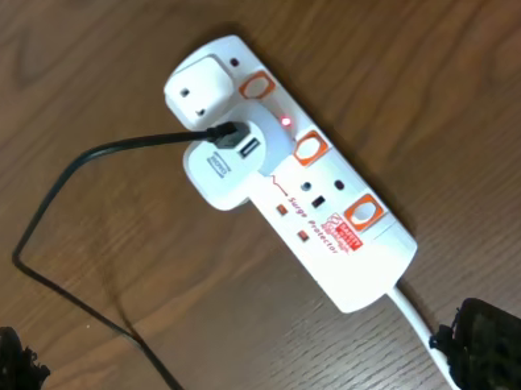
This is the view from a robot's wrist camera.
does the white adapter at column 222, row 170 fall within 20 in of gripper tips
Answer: yes
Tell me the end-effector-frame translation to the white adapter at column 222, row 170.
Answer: left: 0.1 in, down: 1.0 in and forward: 6.9 in
